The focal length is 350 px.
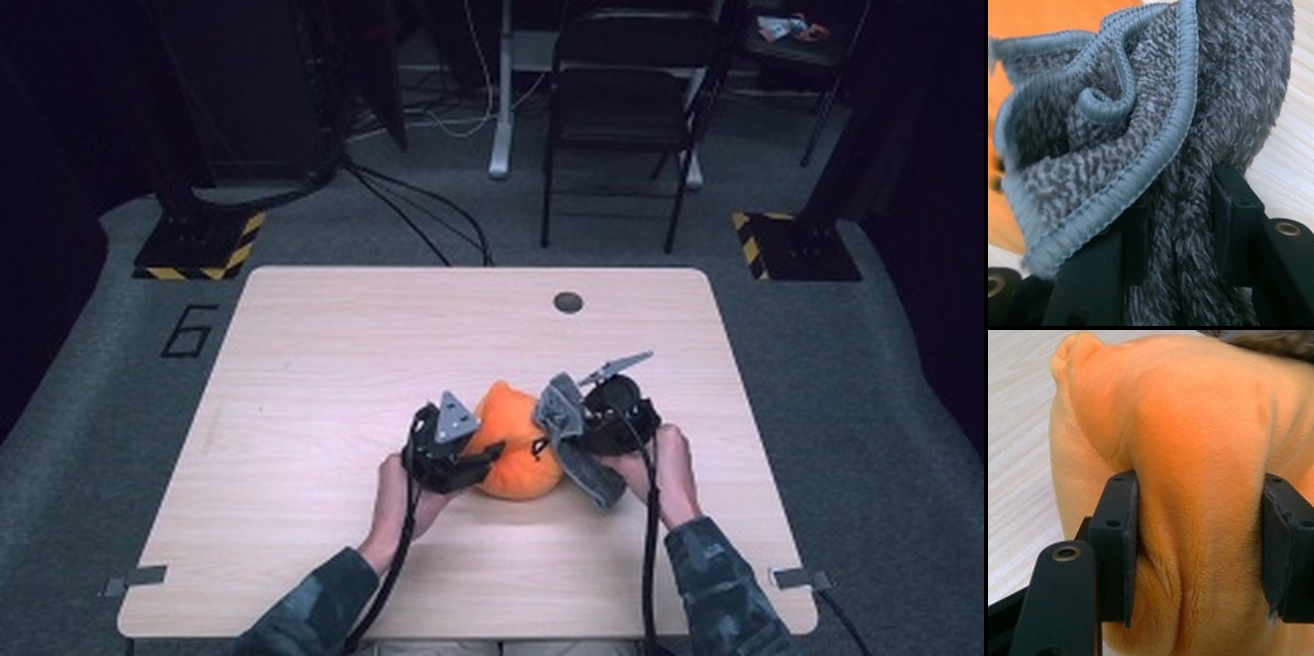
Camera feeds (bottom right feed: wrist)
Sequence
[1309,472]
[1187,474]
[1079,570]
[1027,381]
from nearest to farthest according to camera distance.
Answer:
[1079,570]
[1187,474]
[1309,472]
[1027,381]

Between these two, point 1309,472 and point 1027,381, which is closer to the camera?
point 1309,472

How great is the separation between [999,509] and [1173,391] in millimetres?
145

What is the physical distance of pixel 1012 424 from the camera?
0.237 meters

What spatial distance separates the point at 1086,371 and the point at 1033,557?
0.105 m

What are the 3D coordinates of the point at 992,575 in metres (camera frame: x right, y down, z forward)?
(-0.079, 0.041, 0.176)

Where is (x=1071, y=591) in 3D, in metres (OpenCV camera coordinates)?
(-0.014, 0.017, 0.060)

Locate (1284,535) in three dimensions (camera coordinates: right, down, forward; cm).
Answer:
(2.9, 0.9, 7.4)

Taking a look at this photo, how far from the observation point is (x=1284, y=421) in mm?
97

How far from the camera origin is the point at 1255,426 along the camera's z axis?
9.0 centimetres

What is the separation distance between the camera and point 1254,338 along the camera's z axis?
0.119m

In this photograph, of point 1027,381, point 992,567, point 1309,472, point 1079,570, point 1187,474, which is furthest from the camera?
point 1027,381

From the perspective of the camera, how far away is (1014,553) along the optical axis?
0.182 m

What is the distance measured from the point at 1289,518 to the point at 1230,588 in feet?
0.084

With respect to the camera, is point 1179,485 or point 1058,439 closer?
point 1179,485

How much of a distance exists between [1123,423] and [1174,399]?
0.017m

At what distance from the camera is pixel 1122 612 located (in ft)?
0.252

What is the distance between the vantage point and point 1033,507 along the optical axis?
0.649 feet

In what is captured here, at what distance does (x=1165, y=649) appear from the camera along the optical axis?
3.68 inches

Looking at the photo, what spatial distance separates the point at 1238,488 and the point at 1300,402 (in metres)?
0.036

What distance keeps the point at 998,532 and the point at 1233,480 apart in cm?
14.7

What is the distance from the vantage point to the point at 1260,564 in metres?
0.090

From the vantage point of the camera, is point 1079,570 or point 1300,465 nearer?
point 1079,570
